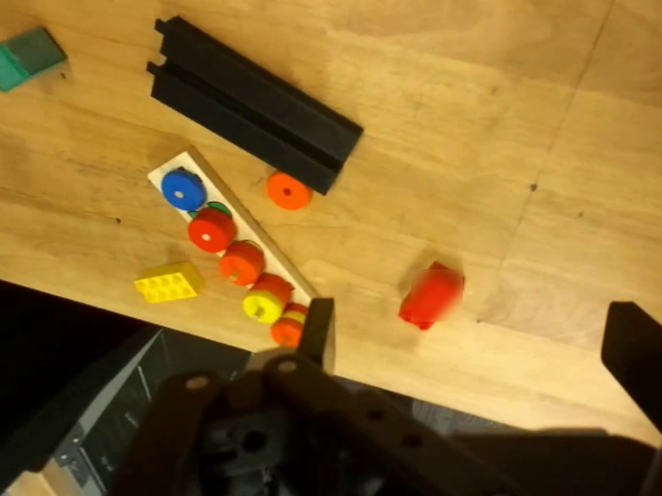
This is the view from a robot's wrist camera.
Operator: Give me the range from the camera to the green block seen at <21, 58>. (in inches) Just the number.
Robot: 15.2
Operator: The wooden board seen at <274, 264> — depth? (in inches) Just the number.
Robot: 18.8
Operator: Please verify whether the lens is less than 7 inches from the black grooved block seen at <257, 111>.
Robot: No.
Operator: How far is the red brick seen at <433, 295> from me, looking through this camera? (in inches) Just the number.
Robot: 16.6
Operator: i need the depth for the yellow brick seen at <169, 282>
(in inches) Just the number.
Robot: 20.5
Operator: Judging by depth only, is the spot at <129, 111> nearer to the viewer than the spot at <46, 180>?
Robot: Yes.
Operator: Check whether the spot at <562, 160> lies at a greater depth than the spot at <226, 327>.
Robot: No.
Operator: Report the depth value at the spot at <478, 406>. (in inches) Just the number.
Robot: 21.1
